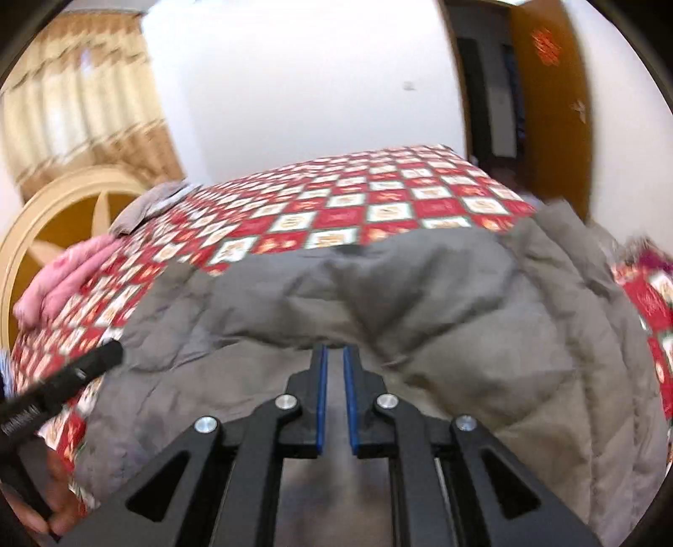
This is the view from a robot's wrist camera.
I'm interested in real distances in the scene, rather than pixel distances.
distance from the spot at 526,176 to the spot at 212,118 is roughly ten feet
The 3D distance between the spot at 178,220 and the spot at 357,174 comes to two feet.
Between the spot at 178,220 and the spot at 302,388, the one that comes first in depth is the spot at 302,388.
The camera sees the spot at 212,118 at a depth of six feet.
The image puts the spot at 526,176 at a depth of six feet.
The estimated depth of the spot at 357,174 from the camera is three feet.
